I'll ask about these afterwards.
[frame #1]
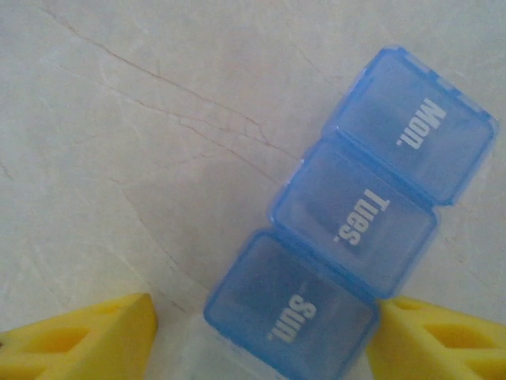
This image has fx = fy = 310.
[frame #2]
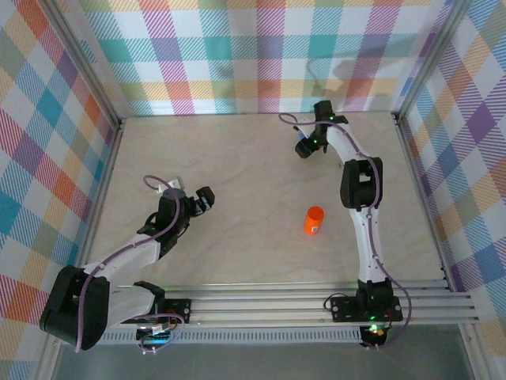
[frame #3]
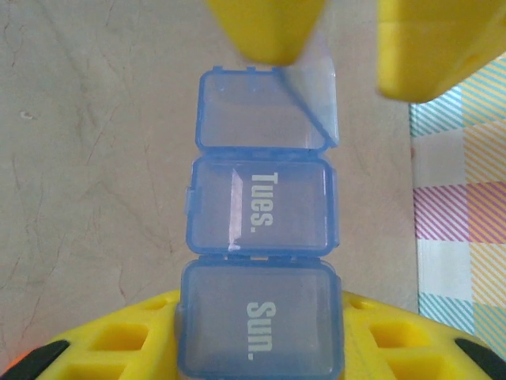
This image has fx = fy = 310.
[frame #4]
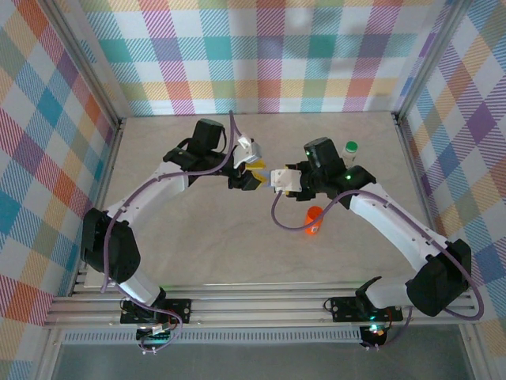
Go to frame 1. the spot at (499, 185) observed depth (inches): 4
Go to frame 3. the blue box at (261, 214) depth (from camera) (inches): 3
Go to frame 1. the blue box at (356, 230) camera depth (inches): 3
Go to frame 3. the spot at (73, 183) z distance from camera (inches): 10
